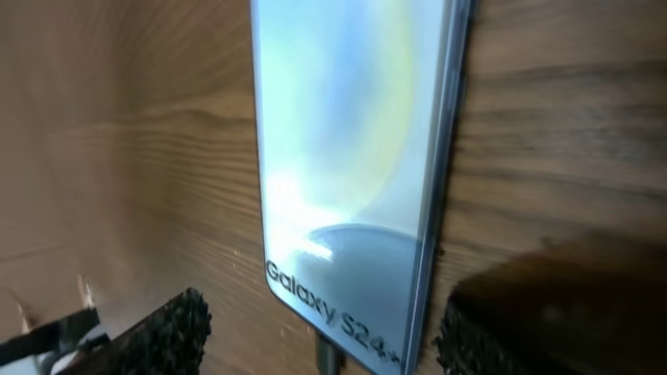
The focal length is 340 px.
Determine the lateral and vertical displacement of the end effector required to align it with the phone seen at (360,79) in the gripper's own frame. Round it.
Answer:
It's 1 centimeter right and 6 centimeters up.
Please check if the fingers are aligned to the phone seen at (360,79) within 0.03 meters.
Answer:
no
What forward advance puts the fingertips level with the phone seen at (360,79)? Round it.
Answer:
Still 2 centimeters.
